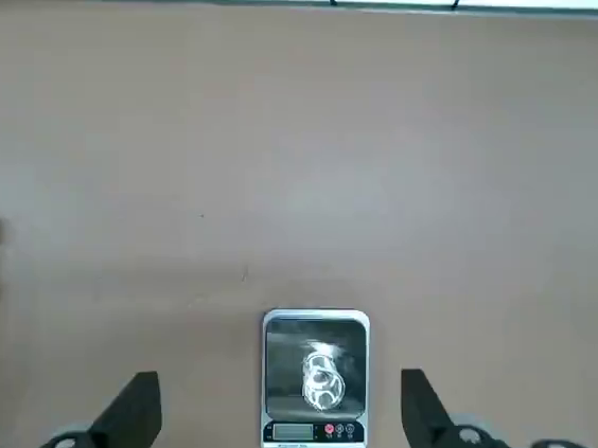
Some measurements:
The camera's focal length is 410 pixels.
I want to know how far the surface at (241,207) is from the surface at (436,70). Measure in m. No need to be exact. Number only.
0.34
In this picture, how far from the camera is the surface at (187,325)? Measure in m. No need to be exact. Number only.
0.57
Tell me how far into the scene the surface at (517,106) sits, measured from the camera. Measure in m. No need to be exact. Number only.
0.59
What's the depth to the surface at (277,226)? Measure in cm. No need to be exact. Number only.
58
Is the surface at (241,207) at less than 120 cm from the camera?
yes
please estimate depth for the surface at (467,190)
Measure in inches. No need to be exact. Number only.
23
